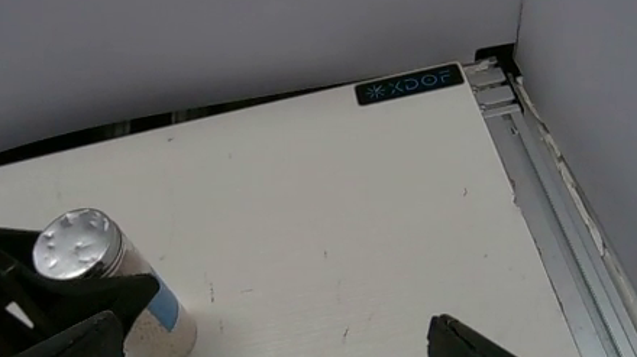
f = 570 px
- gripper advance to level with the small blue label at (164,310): 160 mm
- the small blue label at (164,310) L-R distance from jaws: left by 96 mm
